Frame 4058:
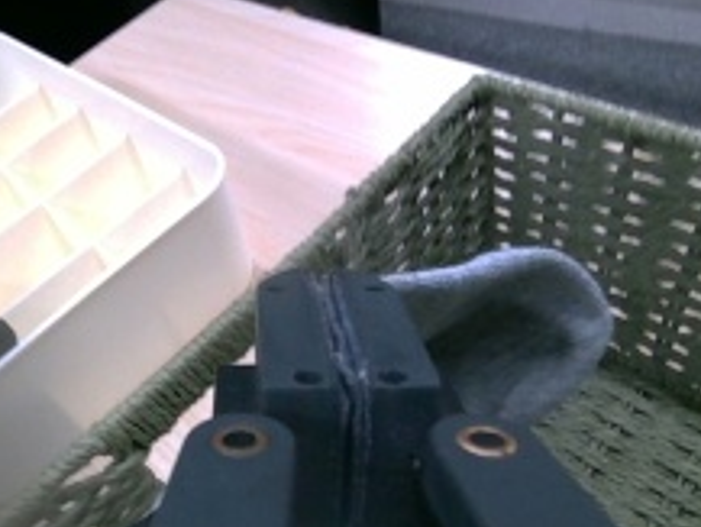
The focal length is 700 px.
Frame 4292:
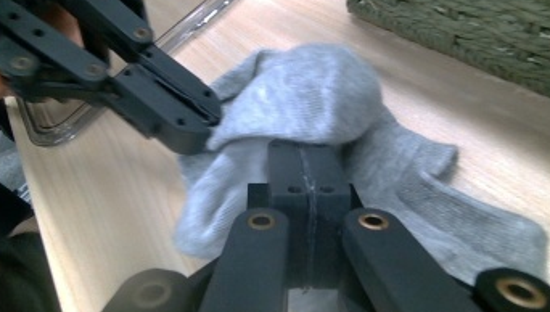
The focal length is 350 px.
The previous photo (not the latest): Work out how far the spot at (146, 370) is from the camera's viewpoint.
13.0 inches
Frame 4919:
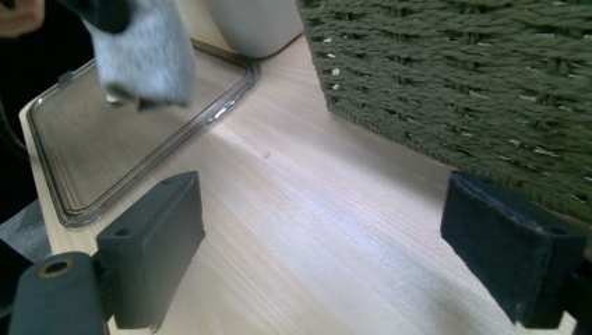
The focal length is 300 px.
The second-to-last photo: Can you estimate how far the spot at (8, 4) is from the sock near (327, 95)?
4.8 inches
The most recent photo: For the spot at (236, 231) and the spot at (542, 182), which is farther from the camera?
The spot at (236, 231)
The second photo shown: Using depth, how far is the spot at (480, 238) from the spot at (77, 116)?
8.8 inches
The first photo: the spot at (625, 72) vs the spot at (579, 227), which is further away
The spot at (625, 72)
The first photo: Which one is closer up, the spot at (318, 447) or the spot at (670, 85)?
The spot at (318, 447)
